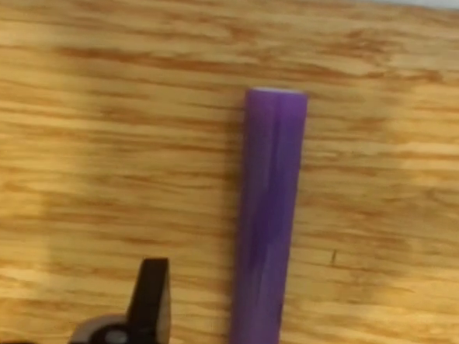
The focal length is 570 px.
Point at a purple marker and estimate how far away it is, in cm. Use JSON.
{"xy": [276, 106], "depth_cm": 16.2}
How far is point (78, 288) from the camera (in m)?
0.187
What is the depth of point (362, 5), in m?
0.170
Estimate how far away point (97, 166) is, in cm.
17.6
